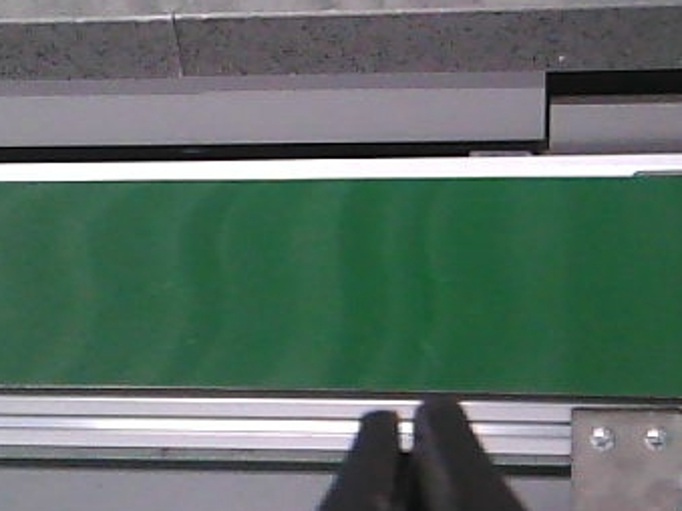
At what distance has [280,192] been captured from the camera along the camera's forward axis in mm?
430

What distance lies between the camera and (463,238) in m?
0.379

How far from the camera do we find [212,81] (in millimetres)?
610

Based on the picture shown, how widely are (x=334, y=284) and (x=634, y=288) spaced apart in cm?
10.7

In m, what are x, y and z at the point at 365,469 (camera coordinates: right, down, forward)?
(0.002, 0.021, 0.097)

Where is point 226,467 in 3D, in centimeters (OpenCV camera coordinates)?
(-4.0, 7.4, 35.4)

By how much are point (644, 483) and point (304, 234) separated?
0.166 m

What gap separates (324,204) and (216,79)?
220mm

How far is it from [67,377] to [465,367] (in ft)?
0.424

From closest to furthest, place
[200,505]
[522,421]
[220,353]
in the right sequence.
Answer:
[522,421], [220,353], [200,505]

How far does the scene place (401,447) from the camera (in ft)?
0.338

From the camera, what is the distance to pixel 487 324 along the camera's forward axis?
1.079 feet

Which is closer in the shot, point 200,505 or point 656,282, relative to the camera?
point 656,282

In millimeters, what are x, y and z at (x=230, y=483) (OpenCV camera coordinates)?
(-41, 86, 381)

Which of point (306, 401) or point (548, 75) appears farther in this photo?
point (548, 75)

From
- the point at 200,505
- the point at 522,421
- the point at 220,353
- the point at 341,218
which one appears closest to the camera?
the point at 522,421

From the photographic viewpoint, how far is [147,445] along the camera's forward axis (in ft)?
1.071

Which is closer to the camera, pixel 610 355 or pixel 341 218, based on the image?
pixel 610 355

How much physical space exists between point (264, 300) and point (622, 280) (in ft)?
0.419

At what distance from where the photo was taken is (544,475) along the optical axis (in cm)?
31.1

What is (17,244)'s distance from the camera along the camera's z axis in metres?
0.415

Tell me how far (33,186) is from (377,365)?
219mm

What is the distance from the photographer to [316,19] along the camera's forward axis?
1.850ft
